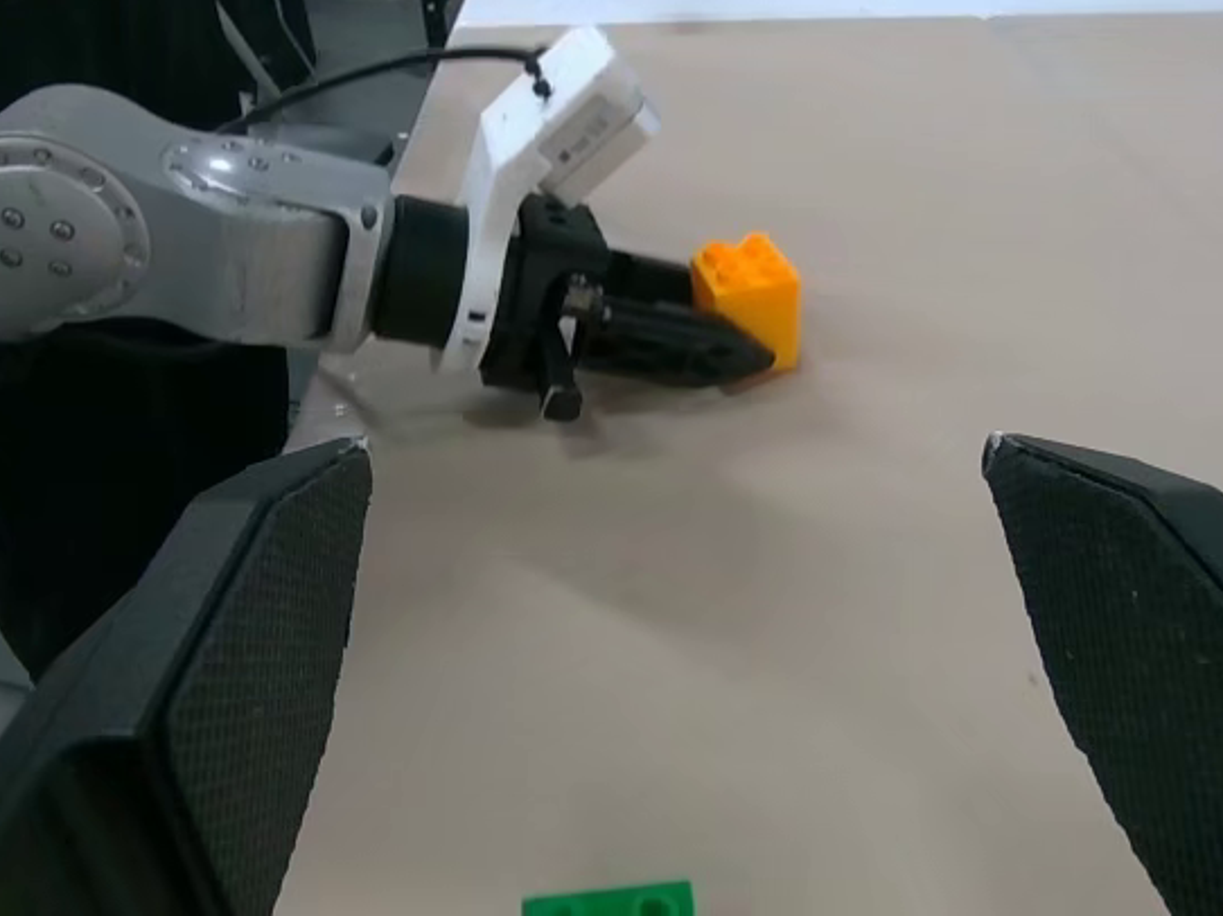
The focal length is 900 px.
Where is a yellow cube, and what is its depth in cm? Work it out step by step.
Position in the image: (754, 294)
Opposite edges: (696, 302), (799, 302)
Size in pixels = 799 - 696 = 103 px
True size: about 3.5 cm
Depth = focal length * true size / size in pixels = 900 * 3.5 / 103 = 30.6 cm
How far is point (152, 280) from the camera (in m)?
0.24
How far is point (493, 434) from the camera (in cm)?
30.5
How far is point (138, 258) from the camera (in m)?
0.24
